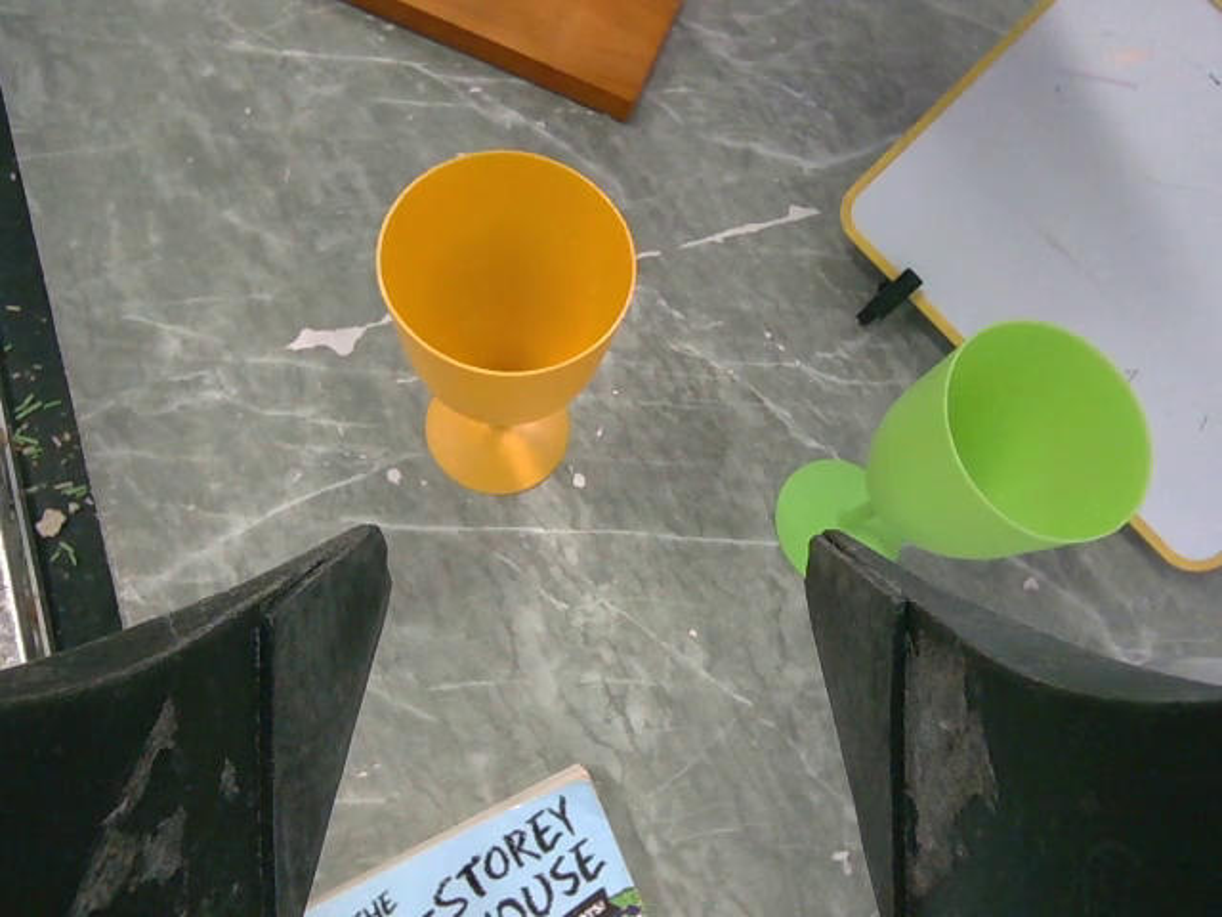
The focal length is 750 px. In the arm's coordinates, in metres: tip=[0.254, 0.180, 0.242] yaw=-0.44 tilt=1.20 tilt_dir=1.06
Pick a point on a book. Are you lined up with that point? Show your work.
Book: at (541, 854)
Where the gripper would land if lowered vertically: (533, 628)
Error right in the image ≈ 0.005 m
Error up in the image ≈ -0.097 m
Image right, in the arm's axes = (cos(yaw), sin(yaw)) = (cos(-0.44), sin(-0.44)) = (0.905, -0.426)
Image up, in the arm's axes = (-sin(yaw), cos(yaw)) = (0.426, 0.905)
Move = error right * image right + error up * image up = 0.005 * (0.905, -0.426) + (-0.097) * (0.426, 0.905) = (-0.037, -0.090) m
Target = tip + move = (0.254, 0.180) + (-0.037, -0.090) = (0.217, 0.090) m
Length of the move = sqrt((-0.037)^2 + (-0.090)^2) = 0.097 m
Lined up (within 0.02 m)? 0.097 >= 0.02, so no
